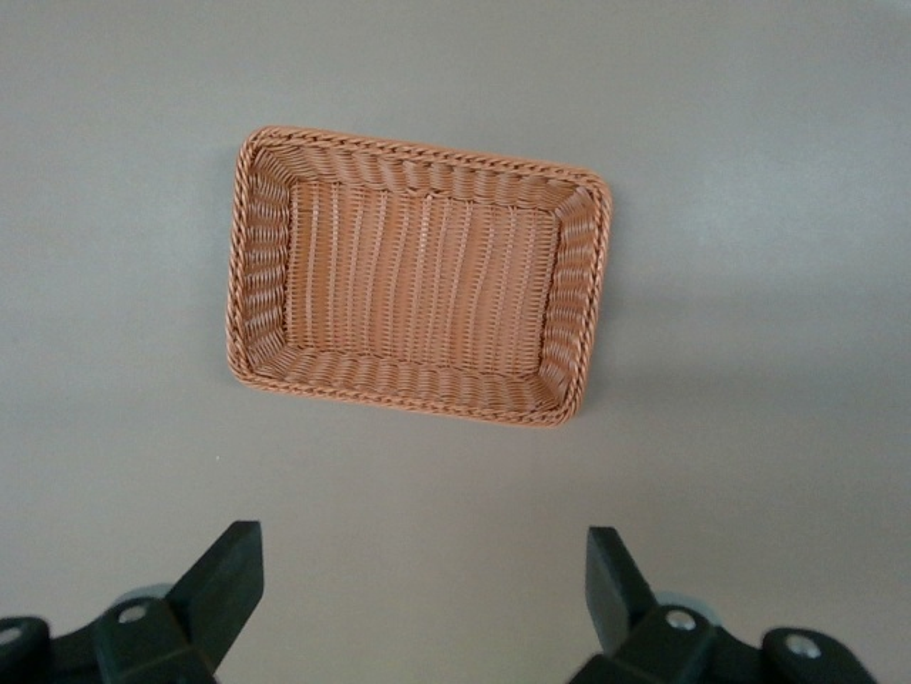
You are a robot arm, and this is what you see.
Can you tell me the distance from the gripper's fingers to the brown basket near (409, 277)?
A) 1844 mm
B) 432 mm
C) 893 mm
B) 432 mm
